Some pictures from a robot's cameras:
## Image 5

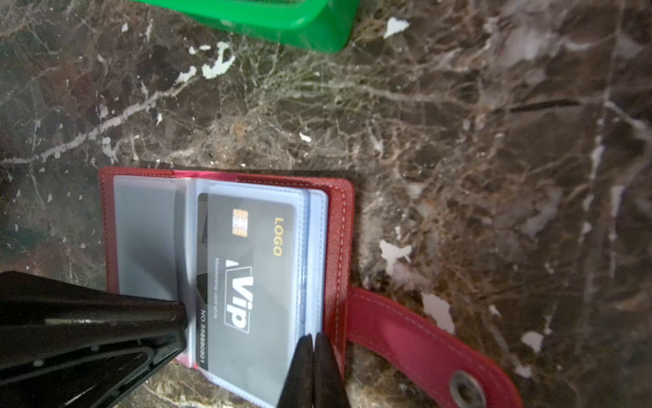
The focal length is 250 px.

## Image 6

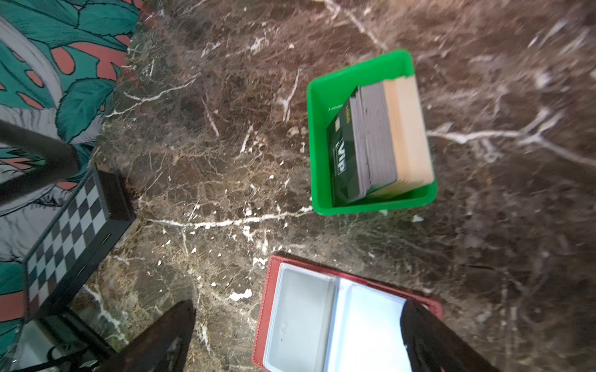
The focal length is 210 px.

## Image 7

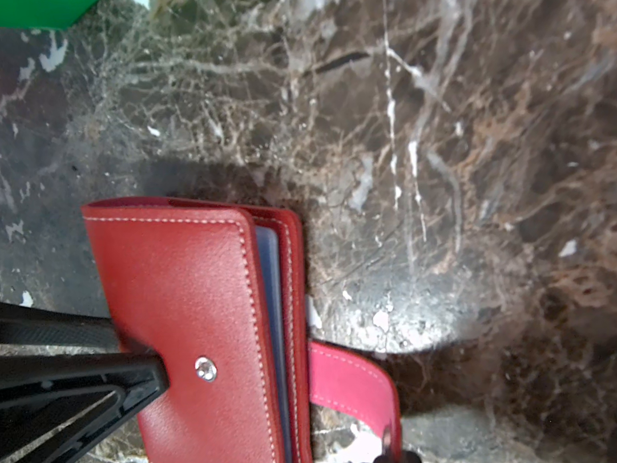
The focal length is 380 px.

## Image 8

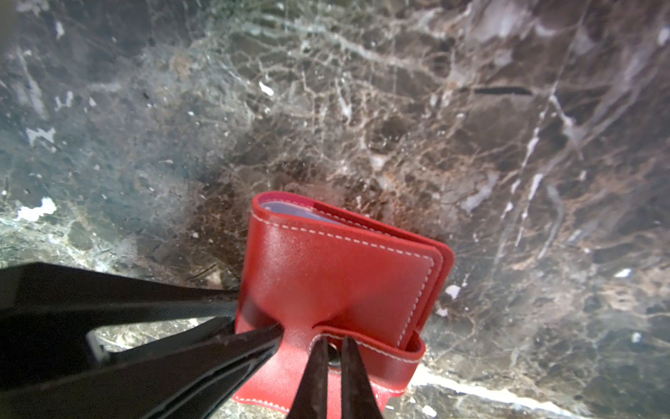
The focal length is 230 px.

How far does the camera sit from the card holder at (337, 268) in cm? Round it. approx. 8 cm
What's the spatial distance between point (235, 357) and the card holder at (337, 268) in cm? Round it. approx. 5 cm
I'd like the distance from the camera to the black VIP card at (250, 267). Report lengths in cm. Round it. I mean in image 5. approx. 11 cm
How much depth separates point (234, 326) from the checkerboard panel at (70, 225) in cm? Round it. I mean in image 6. approx. 12 cm
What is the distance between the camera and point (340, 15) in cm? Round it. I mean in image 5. approx. 8 cm
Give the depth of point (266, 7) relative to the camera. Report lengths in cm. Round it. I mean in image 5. approx. 7 cm
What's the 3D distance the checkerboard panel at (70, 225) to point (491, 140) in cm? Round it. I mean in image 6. approx. 60 cm
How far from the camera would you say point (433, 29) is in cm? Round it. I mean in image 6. approx. 22 cm
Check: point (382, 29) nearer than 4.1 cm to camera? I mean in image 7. no
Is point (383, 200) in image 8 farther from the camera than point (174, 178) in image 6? no
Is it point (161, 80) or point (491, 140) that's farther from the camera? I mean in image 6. point (161, 80)
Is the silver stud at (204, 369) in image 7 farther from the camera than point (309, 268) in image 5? yes
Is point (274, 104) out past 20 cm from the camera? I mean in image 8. no
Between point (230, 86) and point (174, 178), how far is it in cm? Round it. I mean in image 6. approx. 16 cm
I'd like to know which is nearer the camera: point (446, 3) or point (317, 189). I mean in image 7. point (446, 3)
